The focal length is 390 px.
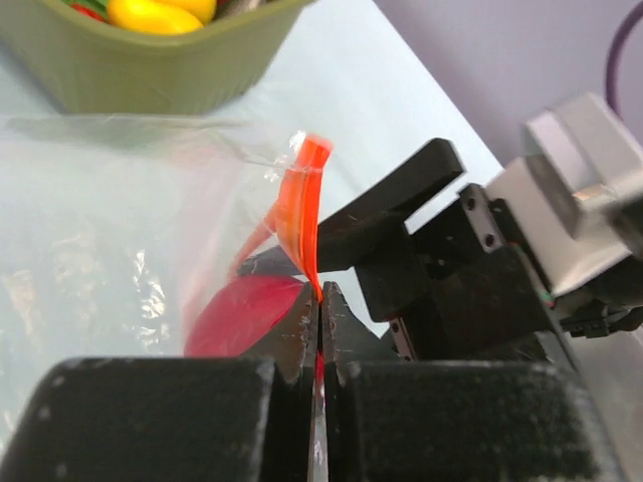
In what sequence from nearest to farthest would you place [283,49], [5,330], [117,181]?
[5,330], [117,181], [283,49]

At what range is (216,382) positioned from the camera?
0.107 ft

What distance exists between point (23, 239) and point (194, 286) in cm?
14.3

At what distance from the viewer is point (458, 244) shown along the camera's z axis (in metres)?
0.189

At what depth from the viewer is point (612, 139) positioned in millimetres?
127

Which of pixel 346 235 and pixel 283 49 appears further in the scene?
pixel 283 49

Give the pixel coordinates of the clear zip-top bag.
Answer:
(122, 242)

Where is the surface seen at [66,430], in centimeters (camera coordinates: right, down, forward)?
(-2.0, 1.5, 3.0)

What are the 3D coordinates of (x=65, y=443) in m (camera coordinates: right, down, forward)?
(-0.020, 0.016, 0.029)

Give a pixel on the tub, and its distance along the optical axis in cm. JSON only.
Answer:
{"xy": [152, 75], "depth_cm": 29.9}

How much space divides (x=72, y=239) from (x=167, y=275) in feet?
0.278

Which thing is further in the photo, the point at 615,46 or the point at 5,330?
the point at 615,46

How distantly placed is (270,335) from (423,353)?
140mm

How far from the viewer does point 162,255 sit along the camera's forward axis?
14.55 inches

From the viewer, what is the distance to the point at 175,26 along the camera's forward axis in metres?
0.319

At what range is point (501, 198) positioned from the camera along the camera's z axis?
17.4 cm

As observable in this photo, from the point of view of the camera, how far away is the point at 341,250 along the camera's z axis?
209 mm

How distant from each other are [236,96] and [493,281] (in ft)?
1.311

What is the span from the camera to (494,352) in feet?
0.515
